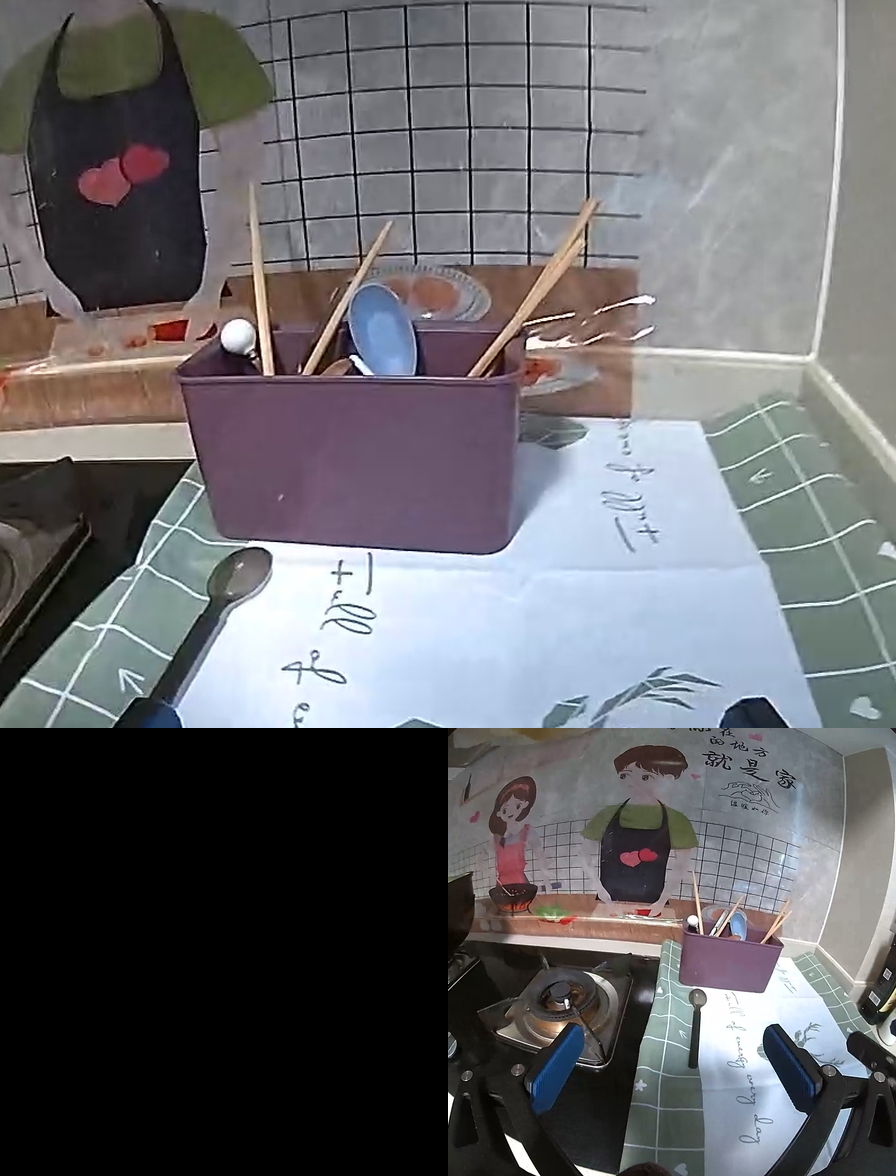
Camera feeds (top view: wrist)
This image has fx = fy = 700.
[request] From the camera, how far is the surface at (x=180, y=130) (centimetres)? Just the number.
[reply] 48
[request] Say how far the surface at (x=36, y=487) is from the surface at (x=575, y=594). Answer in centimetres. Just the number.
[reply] 33
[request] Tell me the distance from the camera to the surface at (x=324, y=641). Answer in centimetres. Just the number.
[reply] 31
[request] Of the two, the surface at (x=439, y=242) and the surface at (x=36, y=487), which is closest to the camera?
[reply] surface at (x=36, y=487)
